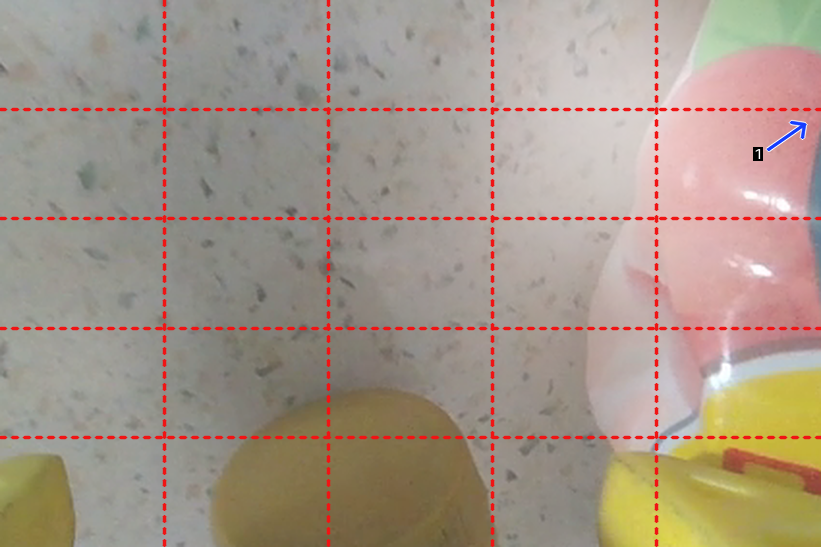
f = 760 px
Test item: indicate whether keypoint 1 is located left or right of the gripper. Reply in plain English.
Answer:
Keypoint 1 lies to the gripper's right.
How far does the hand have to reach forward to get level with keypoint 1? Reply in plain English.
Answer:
For the fingertips to be even with keypoint 1, the arm must advance 1.3 cm.
